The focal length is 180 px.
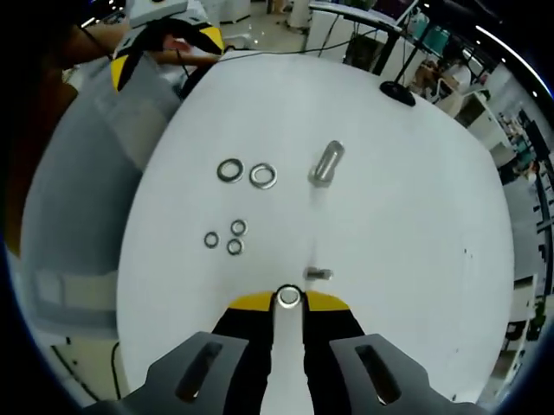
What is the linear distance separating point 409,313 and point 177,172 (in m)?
0.38

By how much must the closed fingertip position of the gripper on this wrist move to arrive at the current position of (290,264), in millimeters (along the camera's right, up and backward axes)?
(4, 3, -70)

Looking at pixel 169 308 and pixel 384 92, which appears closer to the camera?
pixel 169 308

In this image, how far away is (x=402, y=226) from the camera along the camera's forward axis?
8.75 inches

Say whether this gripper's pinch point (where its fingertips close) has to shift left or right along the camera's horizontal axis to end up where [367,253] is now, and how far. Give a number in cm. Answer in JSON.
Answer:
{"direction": "right", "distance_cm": 10.0}

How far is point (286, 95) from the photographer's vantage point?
28.5cm

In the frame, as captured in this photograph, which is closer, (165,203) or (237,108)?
(165,203)

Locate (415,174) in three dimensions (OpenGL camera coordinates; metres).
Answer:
(0.230, 0.065, -0.255)

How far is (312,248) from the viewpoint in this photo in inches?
8.00

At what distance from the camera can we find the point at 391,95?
32.3cm

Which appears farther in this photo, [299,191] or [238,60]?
[238,60]

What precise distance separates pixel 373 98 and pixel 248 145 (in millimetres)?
305

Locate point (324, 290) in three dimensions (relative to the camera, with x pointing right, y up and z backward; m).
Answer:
(0.046, -0.088, -0.189)

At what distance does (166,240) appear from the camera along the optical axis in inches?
7.50

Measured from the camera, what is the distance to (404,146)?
10.78 inches

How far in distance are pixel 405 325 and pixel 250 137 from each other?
1.155ft

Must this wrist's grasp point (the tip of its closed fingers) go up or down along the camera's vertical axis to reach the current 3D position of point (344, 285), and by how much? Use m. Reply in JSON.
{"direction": "down", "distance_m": 0.024}

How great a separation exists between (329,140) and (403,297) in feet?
0.83

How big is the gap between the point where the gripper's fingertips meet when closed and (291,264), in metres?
0.07

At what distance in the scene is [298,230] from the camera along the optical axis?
0.684ft

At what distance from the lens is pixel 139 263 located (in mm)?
177

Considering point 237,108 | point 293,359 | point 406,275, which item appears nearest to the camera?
point 293,359

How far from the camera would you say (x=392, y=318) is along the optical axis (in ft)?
0.59

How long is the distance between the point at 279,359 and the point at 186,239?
0.583ft

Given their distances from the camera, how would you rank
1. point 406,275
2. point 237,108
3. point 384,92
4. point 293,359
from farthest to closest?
point 384,92 > point 237,108 > point 406,275 > point 293,359

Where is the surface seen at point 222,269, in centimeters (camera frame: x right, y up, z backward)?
(-6.6, -6.4, -18.8)

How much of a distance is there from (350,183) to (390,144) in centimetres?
13.4
